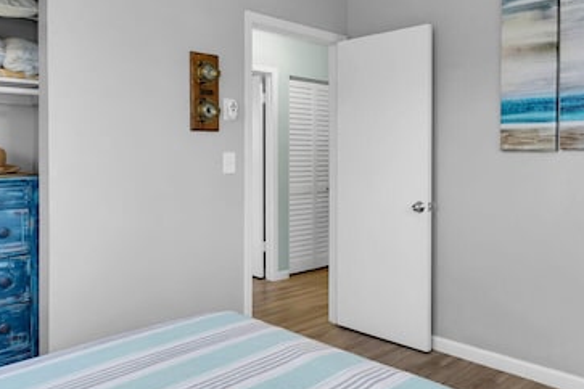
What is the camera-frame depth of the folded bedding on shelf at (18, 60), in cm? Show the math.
Edges: (25, 39), (25, 76)
Real size across the line of sight ≈ 17.3 cm
Size in the image = 76 - 39 = 37 px
Focal length ≈ 520 px
Depth = focal length × real size / size in the image = 520 × 17.3 / 37 = 243.1 cm
